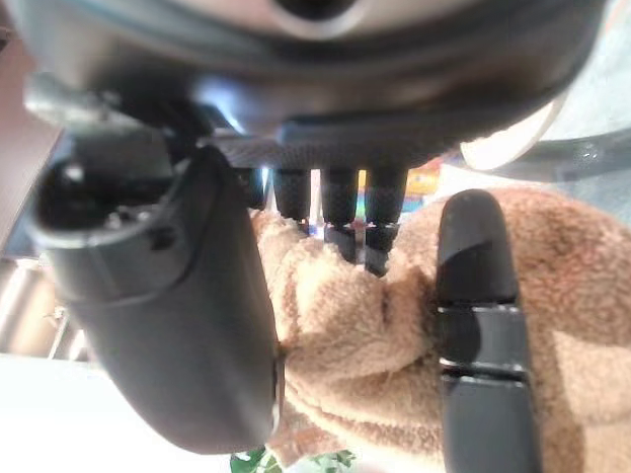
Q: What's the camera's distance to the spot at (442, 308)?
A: 0.076 m
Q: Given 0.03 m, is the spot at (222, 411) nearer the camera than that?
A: no
